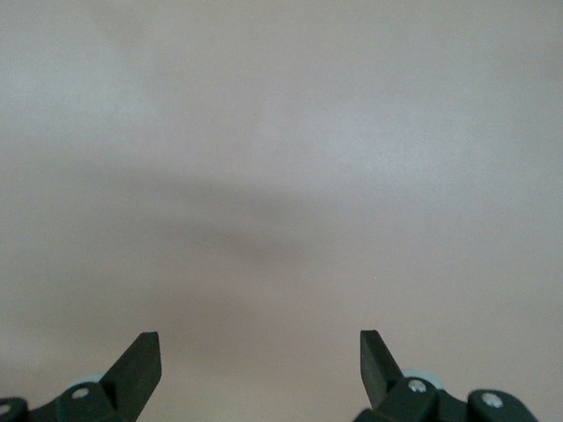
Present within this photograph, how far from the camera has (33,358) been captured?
68.4 centimetres

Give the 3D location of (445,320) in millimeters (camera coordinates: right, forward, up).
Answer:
(288, 603, -193)

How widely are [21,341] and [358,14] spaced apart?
2.893 ft

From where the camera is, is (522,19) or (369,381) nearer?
(369,381)

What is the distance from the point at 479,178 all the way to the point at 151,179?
569mm

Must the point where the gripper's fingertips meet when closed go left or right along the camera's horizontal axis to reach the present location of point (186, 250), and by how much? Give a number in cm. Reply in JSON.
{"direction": "left", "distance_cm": 16.9}

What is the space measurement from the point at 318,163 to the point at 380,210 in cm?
13.3

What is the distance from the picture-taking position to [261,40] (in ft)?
1.854

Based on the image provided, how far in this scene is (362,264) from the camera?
0.605 m

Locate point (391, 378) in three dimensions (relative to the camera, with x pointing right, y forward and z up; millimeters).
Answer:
(37, 114, -56)

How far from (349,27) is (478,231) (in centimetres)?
40.1

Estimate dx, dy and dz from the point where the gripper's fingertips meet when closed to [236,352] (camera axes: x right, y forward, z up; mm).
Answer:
(-81, 492, -211)

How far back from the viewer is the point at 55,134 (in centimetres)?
61.8

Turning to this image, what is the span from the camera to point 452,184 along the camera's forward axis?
0.569 m

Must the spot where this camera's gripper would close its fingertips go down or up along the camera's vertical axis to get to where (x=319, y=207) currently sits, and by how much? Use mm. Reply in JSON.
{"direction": "up", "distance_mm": 69}

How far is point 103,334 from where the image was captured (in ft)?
2.201

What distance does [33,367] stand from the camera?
2.250 feet

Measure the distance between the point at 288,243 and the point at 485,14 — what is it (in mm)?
484

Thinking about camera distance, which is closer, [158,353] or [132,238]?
[158,353]

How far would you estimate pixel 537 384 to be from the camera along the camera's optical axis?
600 mm

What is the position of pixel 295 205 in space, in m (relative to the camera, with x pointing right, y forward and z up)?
(0.020, 0.602, 0.013)

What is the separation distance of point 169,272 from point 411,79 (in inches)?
21.50

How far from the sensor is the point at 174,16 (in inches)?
22.49

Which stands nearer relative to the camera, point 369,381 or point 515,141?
point 369,381

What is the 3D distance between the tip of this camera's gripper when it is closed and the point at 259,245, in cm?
45.7
